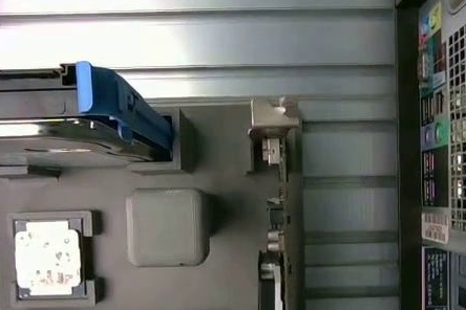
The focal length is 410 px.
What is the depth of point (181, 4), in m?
0.292
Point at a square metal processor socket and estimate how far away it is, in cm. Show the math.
Location: (53, 240)
Edge pixels: (52, 212), (57, 306)
Apparent span = √((57 - 52)² + (306 - 212)²) = 94 px
Physical span ≈ 6.4 cm
Depth = focal length × physical span / apparent span = 410 × 6.4 / 94 = 27.9 cm
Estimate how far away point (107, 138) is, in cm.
16.6
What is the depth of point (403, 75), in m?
0.276
